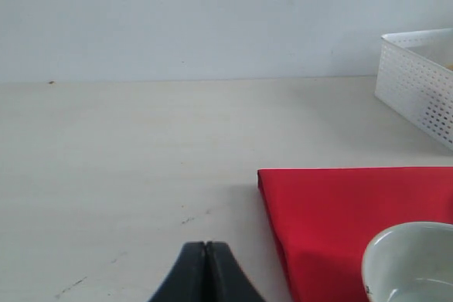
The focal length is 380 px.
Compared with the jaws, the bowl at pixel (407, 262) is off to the right.
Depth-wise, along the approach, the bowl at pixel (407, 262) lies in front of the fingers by 14.1 cm.
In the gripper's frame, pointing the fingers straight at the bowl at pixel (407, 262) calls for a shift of 14.9 cm right and 9.4 cm down.
